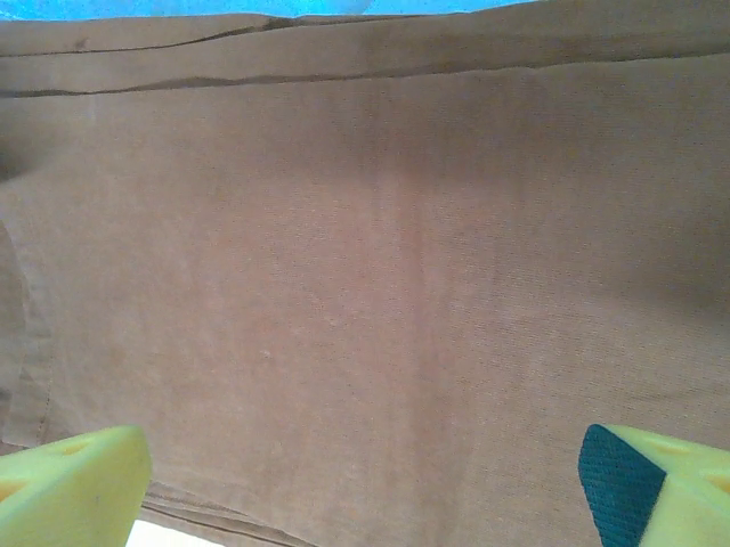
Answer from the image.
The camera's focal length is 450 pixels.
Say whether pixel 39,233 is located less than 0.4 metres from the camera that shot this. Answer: yes
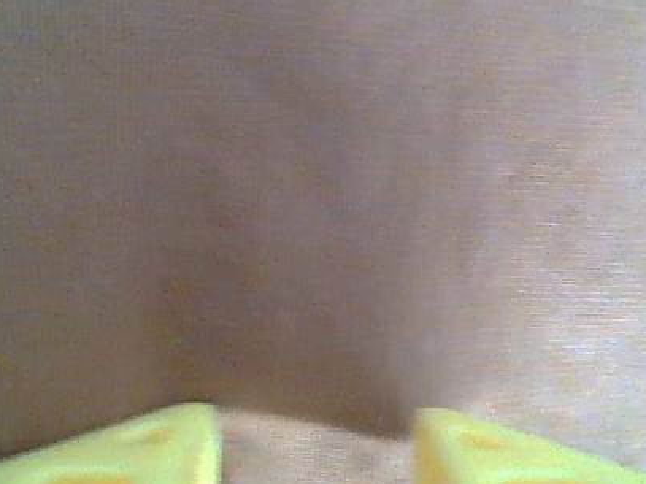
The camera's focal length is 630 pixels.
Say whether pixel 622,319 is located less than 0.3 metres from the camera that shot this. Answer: yes
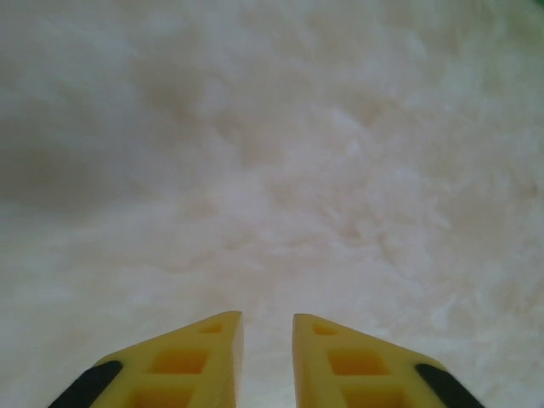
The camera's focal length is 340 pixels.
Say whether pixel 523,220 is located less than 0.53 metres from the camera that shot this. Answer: yes
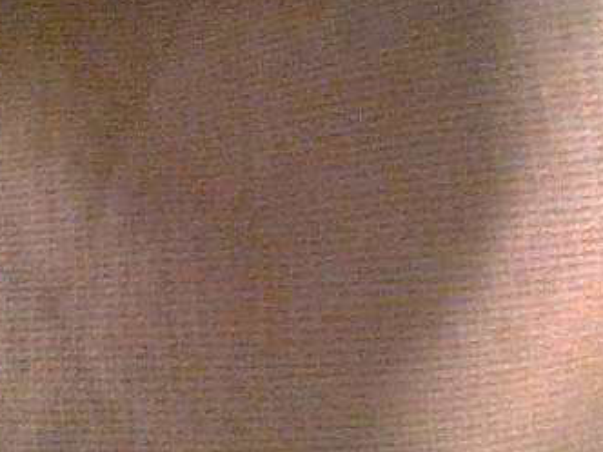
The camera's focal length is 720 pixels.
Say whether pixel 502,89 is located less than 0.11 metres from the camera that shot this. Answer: yes
